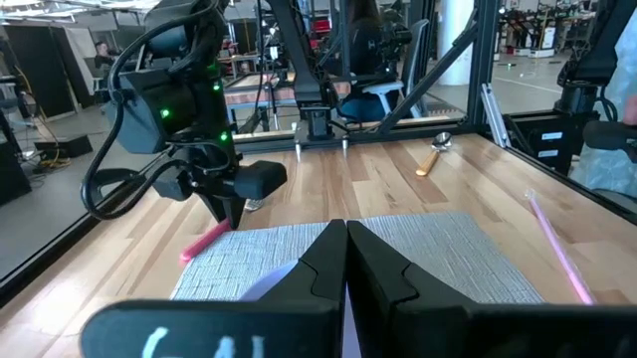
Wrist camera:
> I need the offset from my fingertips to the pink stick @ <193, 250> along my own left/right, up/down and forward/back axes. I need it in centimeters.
left by 16.2 centimetres, down by 15.2 centimetres, forward by 23.4 centimetres
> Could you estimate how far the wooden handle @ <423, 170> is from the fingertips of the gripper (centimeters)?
43.8 centimetres
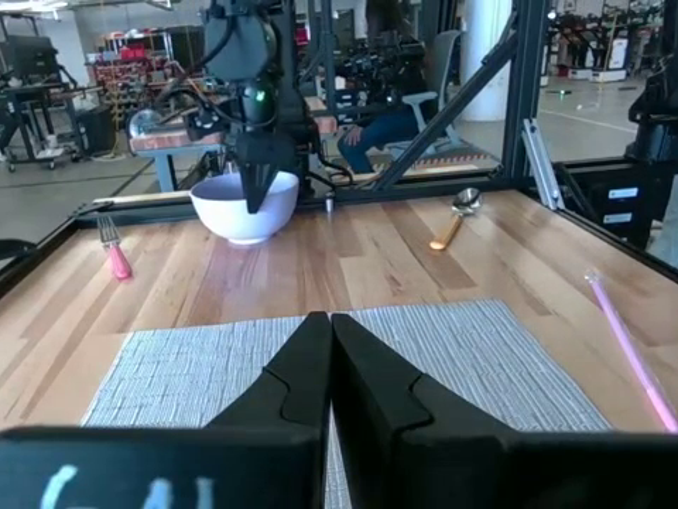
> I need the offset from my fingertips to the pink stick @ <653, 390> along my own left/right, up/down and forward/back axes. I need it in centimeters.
right by 21.9 centimetres, down by 12.4 centimetres, forward by 14.8 centimetres
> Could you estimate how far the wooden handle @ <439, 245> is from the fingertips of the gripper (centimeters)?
43.2 centimetres
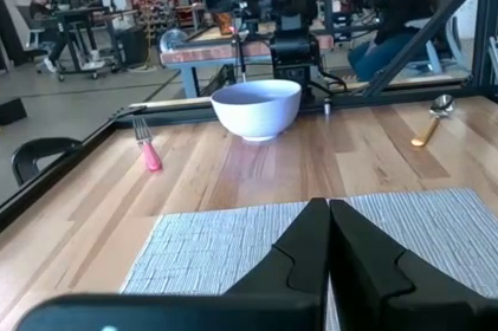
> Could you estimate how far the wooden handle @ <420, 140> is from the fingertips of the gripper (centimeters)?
43.8 centimetres
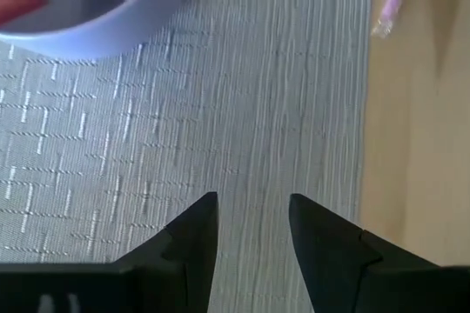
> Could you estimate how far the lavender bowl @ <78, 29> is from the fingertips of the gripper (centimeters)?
11.0 centimetres
